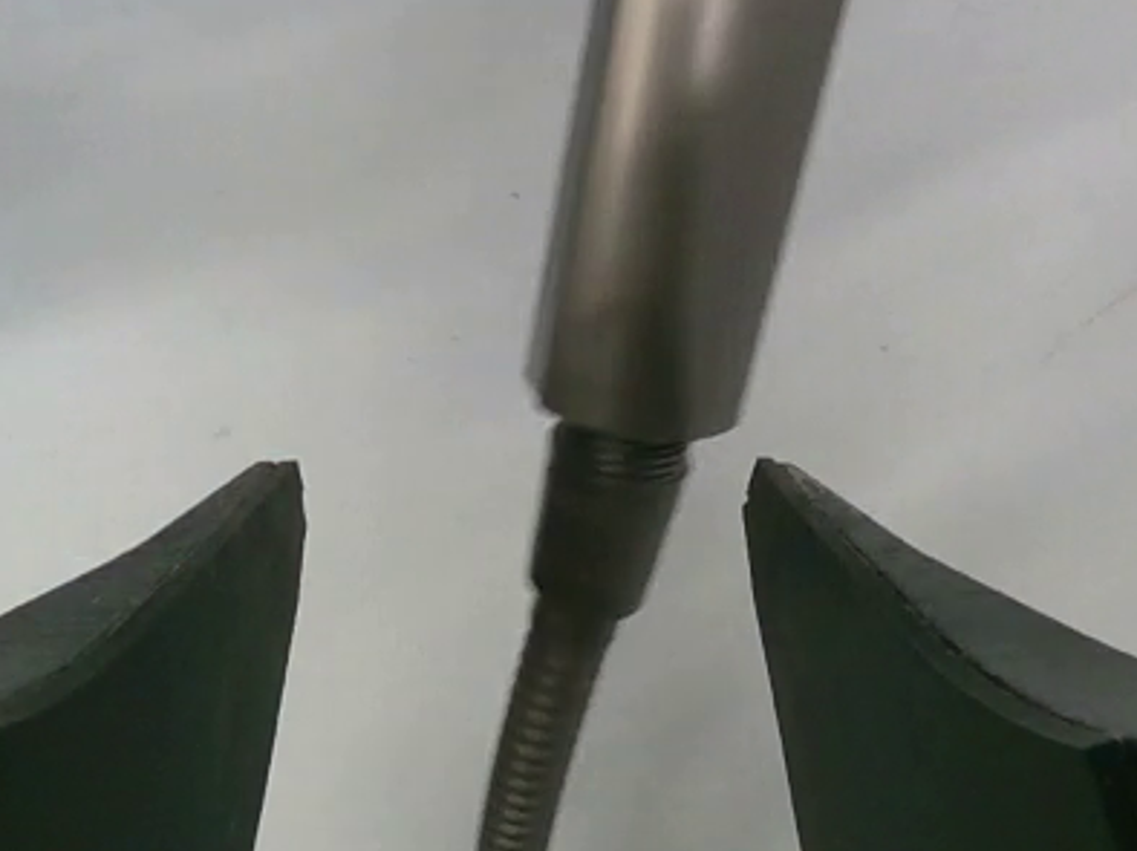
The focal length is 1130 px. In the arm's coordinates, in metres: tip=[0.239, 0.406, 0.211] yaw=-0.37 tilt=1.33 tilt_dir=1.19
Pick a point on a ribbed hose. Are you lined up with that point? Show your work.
Ribbed hose: at (567, 641)
Spot straight below the gripper: (521, 544)
Gap right in the image ≈ 0.007 m
Gap up in the image ≈ -0.013 m
Image right, in the arm's axes = (cos(yaw), sin(yaw)) = (cos(-0.37), sin(-0.37)) = (0.932, -0.362)
Image up, in the arm's axes = (-sin(yaw), cos(yaw)) = (0.362, 0.932)
Move = gap right × image right + gap up × image up = 0.007 × (0.932, -0.362) + (-0.013) × (0.362, 0.932) = (0.002, -0.015) m
New position = tip + move = (0.239, 0.406) + (0.002, -0.015) = (0.241, 0.391) m
Length of the move = √(0.002² + (-0.015)²) = 0.015 m
Lined up (within 0.02 m)? 0.015 < 0.02, so yes
